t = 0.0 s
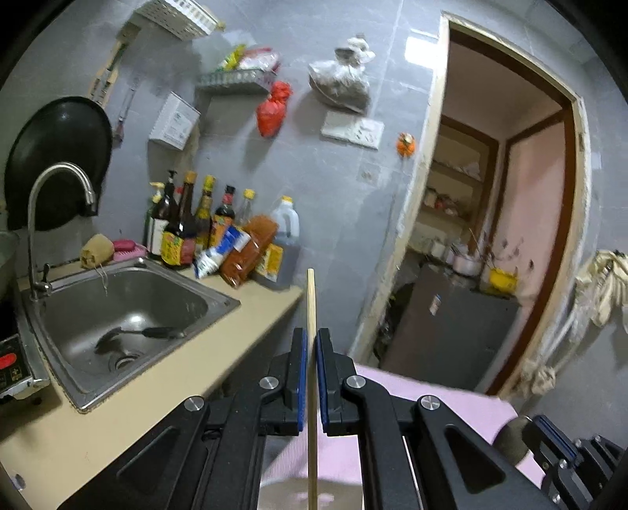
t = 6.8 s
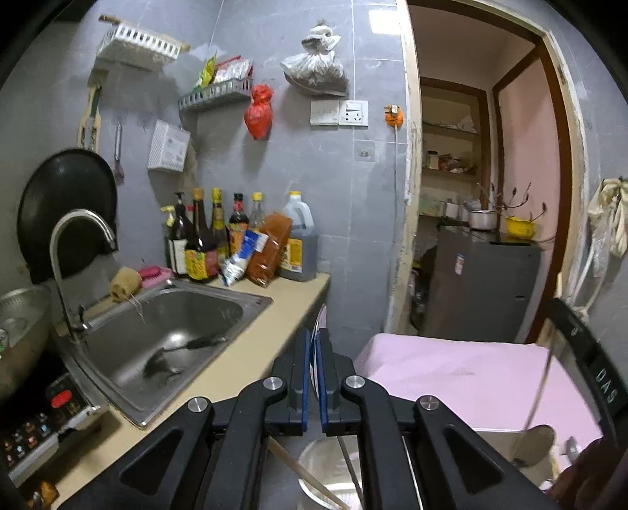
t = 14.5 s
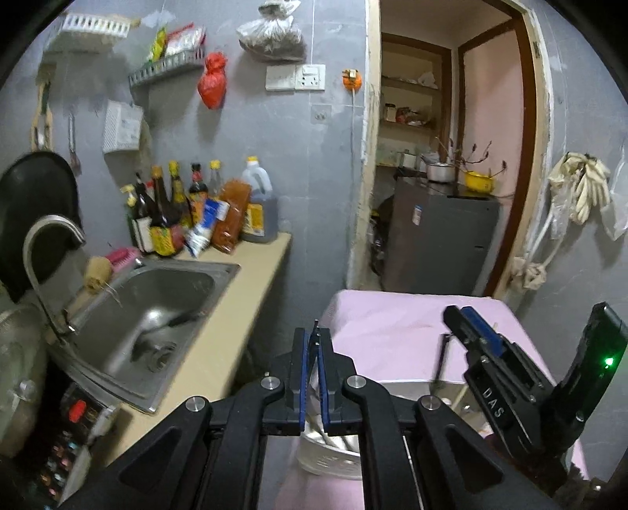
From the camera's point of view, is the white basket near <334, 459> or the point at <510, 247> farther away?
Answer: The point at <510, 247>
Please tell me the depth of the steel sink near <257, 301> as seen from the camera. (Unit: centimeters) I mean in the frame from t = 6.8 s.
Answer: 55.8 cm
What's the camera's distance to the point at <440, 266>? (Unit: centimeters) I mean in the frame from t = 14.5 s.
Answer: 120.2 cm
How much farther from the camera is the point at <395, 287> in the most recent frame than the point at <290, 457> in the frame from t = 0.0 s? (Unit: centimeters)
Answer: 127.4 cm
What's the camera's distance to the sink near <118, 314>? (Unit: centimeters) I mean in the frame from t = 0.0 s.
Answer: 47.5 cm
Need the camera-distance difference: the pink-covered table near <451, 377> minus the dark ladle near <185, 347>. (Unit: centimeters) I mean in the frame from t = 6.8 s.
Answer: -11.8 cm
